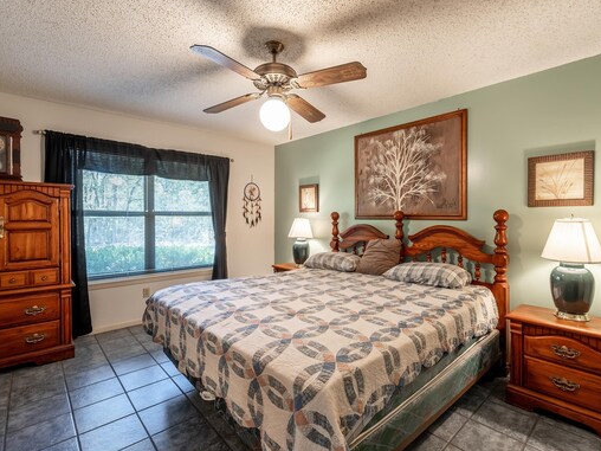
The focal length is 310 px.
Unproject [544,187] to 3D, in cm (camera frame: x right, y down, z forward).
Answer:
(196, -30, 234)

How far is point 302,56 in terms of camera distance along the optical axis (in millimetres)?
2256

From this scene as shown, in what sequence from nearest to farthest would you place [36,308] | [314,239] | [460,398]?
[460,398] < [36,308] < [314,239]

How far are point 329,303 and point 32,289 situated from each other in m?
2.68

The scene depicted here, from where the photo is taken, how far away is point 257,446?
1.45m

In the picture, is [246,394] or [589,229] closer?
[246,394]

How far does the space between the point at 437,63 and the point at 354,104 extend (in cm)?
103

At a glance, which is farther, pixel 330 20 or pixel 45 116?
pixel 45 116

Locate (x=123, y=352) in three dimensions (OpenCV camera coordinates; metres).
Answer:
(-1.71, 1.24, 3.18)

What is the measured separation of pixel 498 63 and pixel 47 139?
4.27 metres

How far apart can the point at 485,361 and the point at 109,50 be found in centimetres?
362

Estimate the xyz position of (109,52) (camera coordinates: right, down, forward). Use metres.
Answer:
(-1.38, -1.26, 2.35)

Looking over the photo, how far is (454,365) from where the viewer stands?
195 cm

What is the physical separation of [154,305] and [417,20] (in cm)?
268

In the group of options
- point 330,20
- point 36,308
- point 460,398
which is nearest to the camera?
point 330,20

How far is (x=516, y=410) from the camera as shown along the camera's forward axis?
2049 millimetres

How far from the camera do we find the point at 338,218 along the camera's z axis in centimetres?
407

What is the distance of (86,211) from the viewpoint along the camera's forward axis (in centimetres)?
364

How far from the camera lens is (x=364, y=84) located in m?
2.74

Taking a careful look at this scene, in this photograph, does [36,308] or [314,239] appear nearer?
[36,308]

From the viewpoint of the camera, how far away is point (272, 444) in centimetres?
124

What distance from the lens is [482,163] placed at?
2744mm

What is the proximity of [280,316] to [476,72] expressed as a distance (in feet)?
8.06
